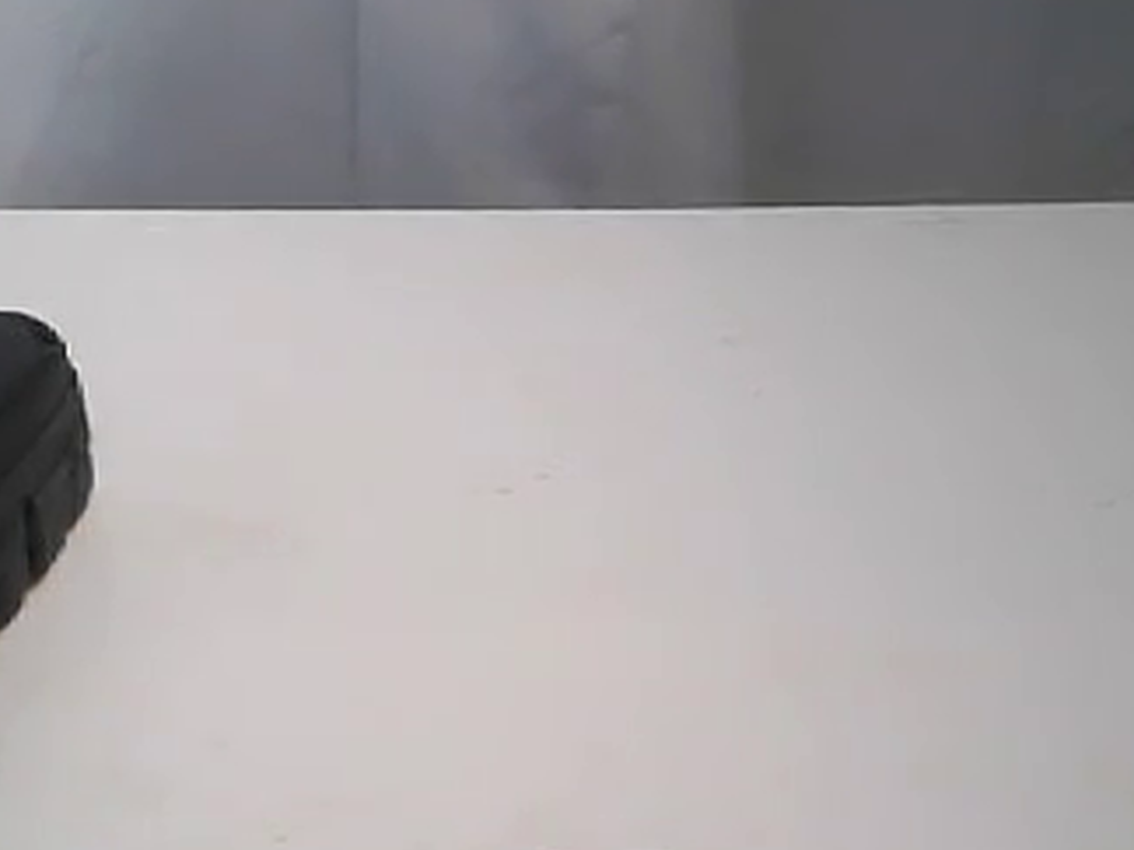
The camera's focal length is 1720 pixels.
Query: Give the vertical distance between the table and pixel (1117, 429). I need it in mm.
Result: 0 mm
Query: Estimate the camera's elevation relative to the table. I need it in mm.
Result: 265 mm
